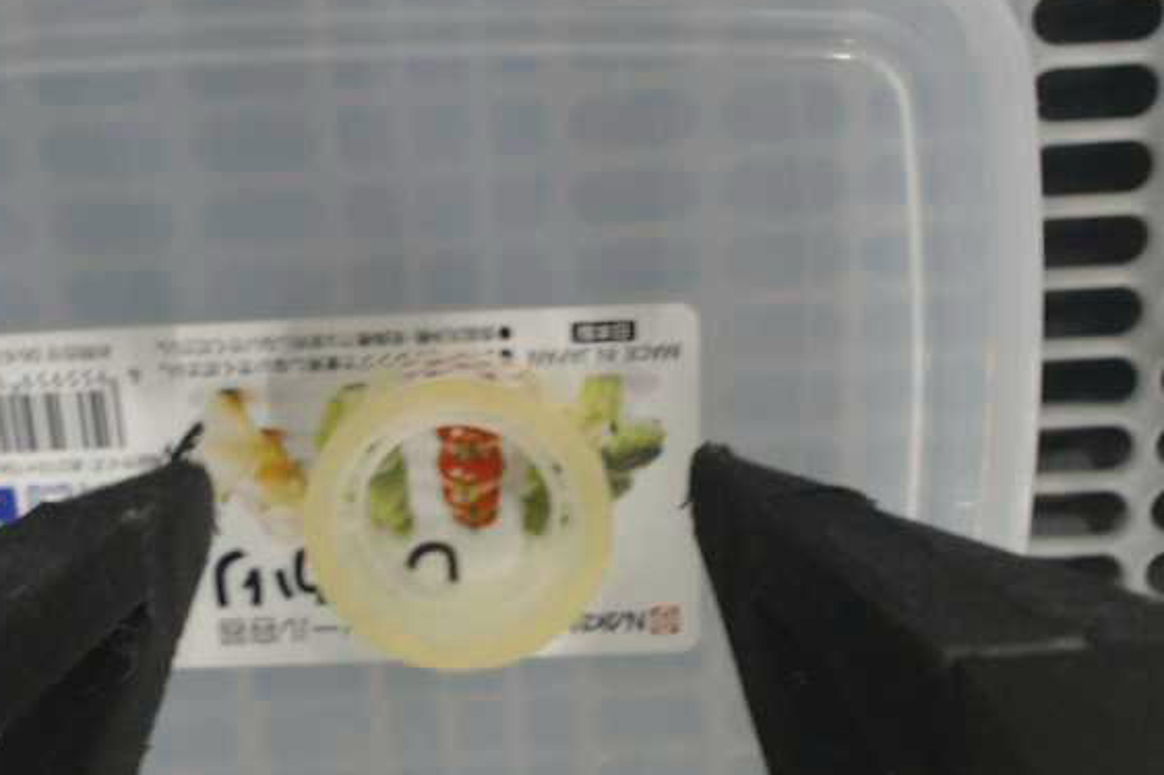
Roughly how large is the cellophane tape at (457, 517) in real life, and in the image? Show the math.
Real span ~ 4.4 cm
Edges: (302, 523), (610, 523)
Span in pixels = 610 - 302 = 308 px
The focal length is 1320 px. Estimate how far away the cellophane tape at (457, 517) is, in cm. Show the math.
Depth = focal length * real span / span in pixels = 1320 * 4.4 / 308 = 18.9 cm
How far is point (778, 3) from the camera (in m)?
0.174
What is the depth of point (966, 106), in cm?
17.6
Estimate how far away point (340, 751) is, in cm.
20.2
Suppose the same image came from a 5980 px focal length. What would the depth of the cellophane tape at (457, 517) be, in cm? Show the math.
Depth = focal length * real span / span in pixels = 5980 * 4.4 / 308 = 85.4 cm
